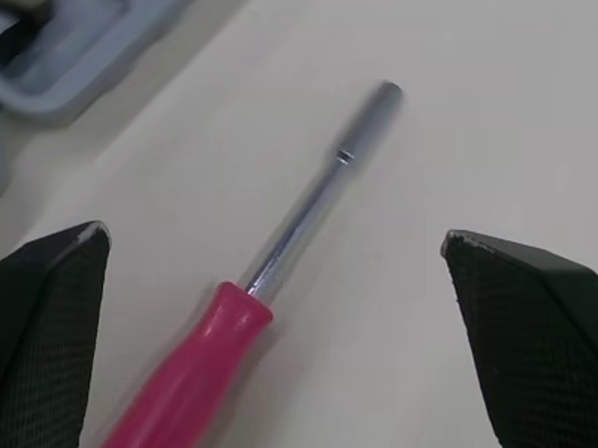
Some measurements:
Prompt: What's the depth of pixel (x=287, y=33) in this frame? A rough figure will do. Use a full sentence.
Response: Pixel (x=287, y=33) is at a depth of 21 cm.

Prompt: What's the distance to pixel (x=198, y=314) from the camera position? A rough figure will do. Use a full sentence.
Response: From the lens, pixel (x=198, y=314) is about 18 cm away.

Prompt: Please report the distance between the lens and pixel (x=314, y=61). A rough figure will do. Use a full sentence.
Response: The distance from the camera to pixel (x=314, y=61) is 21 cm.

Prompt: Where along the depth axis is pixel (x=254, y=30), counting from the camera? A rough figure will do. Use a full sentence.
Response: Pixel (x=254, y=30) lies at roughly 21 cm from the camera.

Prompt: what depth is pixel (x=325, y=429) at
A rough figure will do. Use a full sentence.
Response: Looking through the camera, pixel (x=325, y=429) is about 18 cm away.

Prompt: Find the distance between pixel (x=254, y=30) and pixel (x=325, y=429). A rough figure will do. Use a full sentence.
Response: The real-world distance between pixel (x=254, y=30) and pixel (x=325, y=429) is approximately 14 cm.

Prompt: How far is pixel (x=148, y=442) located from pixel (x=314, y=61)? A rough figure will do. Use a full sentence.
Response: As the crow flies, pixel (x=148, y=442) to pixel (x=314, y=61) is 14 cm.

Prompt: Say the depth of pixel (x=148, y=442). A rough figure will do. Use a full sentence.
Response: The camera depth at pixel (x=148, y=442) is 16 cm.

